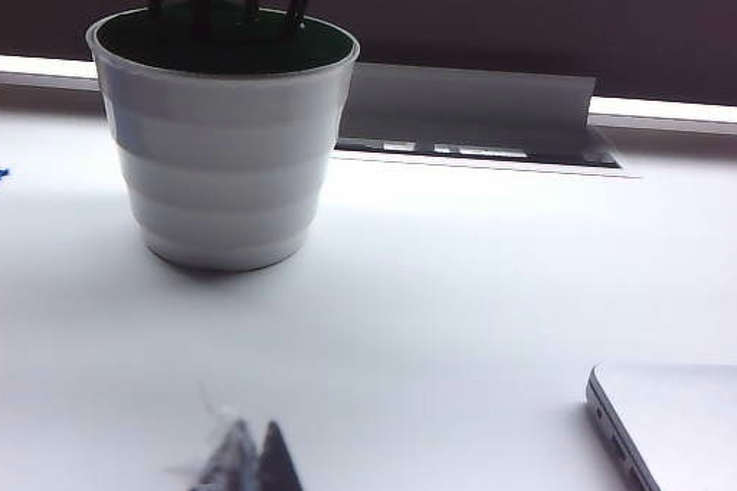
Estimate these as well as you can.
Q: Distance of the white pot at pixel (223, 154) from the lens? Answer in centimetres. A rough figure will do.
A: Estimated at 35 cm.
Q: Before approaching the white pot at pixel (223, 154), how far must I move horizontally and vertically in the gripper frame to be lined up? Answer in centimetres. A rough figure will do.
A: Go 4 cm left and 8 cm down.
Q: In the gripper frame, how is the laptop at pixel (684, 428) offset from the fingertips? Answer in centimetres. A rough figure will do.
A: Shift 17 cm right, 15 cm down and 14 cm forward.
